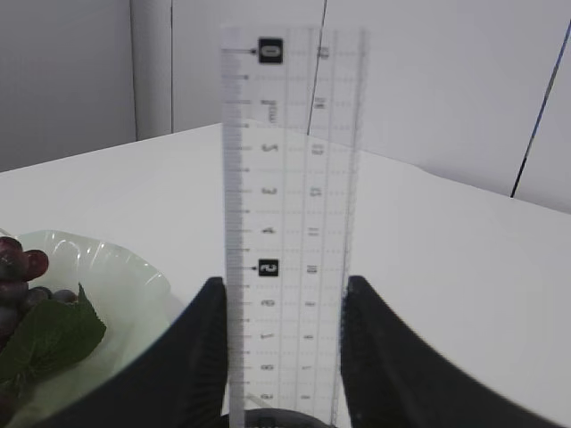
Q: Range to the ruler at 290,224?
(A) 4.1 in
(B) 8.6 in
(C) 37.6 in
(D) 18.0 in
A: (A)
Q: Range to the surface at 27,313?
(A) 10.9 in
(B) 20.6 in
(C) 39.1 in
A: (A)
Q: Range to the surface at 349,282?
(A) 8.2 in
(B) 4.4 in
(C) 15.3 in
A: (B)
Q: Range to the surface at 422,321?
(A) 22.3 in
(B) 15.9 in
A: (B)
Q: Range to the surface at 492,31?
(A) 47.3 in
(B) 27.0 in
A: (B)
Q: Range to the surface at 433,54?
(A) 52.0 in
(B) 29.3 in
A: (B)
